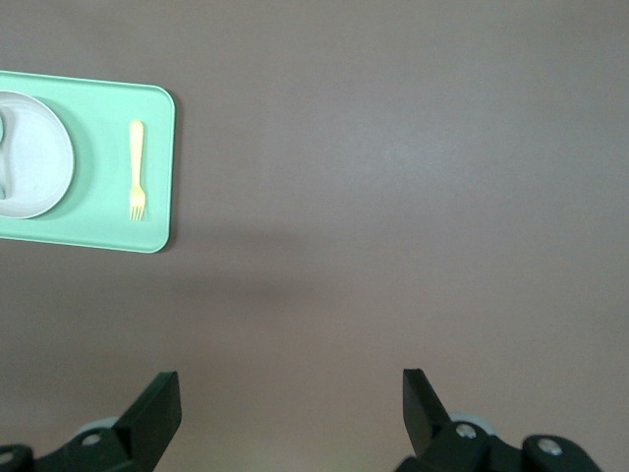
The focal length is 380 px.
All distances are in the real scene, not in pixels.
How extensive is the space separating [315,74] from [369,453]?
651mm

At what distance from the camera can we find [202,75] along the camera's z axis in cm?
59.2

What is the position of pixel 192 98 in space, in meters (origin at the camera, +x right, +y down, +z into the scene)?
(-0.197, -0.219, 0.598)

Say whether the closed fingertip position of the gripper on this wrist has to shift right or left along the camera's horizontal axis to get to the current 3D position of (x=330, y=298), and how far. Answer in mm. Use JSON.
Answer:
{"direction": "right", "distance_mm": 34}

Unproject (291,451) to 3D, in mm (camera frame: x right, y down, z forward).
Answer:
(-46, 384, 677)

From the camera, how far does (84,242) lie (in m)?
0.631

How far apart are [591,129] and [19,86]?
90.3cm

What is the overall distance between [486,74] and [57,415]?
0.931 m

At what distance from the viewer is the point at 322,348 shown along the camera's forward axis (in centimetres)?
64.9

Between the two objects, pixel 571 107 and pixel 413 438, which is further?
pixel 571 107

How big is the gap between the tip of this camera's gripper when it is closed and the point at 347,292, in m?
0.475

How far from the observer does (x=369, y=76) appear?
1.922ft

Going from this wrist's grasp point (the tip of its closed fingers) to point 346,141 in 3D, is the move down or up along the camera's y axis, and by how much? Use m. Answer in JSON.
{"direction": "up", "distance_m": 0.212}

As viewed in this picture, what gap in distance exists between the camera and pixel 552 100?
582 mm

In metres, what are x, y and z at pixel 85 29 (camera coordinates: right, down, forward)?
(-0.361, -0.324, 0.587)

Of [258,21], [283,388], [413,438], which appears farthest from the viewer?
[283,388]

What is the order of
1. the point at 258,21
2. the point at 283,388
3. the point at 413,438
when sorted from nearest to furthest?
the point at 413,438 < the point at 258,21 < the point at 283,388

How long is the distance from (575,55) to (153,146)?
668 mm

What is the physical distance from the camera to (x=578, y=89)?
579 millimetres

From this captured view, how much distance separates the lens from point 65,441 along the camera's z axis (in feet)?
2.249

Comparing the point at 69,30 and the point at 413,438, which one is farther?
the point at 69,30

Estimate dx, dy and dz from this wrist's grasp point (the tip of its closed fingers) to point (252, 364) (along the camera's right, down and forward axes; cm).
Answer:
(-10.1, 15.9, 49.2)

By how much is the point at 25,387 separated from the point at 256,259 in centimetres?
48.3

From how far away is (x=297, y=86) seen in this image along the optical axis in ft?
1.938

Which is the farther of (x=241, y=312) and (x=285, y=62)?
(x=241, y=312)

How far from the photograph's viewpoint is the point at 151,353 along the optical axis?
65.9 cm

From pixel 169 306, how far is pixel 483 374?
1.799ft
